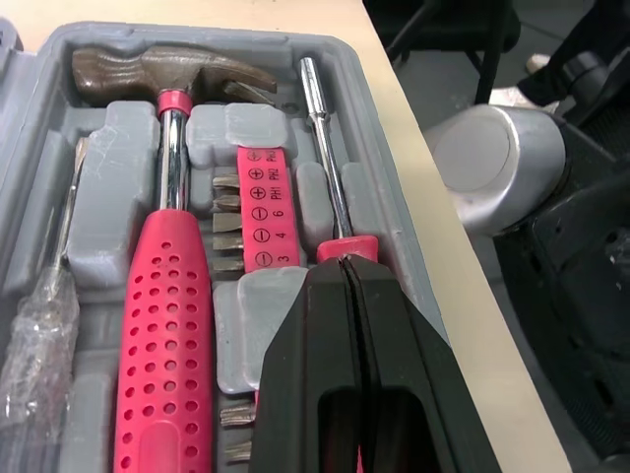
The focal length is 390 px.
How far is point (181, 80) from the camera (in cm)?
14.6
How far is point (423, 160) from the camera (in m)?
0.158
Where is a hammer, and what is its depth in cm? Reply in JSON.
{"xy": [161, 306], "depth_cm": 9.9}
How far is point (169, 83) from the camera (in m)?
0.145
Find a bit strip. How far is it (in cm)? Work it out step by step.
Position in the image: (260, 208)
Edges: (240, 209), (293, 205)
Span in the image = sqrt((293 - 240)**2 + (209 - 205)**2) = 53 px
Real span ~ 1.7 cm
Distance from the camera = focal length * real span / span in the image = 390 * 1.7 / 53 = 12.5 cm
